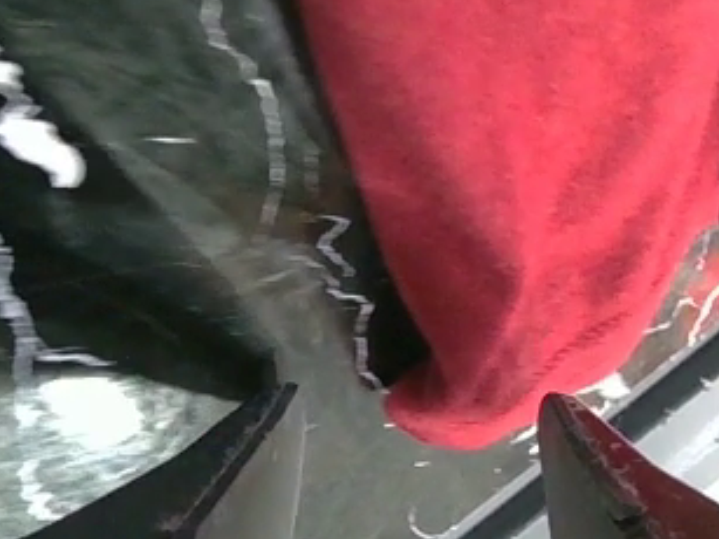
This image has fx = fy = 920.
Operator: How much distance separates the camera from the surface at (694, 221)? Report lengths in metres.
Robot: It's roughly 0.169 m from the lens.
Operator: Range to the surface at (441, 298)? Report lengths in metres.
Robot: Maybe 0.141 m.
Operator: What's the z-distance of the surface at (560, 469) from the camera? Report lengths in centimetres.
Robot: Looks like 12.7 cm.
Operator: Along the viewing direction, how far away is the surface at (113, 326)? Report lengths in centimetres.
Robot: Roughly 12.1 cm.
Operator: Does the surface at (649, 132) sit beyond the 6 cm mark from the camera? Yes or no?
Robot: yes
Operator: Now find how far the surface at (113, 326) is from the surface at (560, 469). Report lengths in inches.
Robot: ~2.5 in
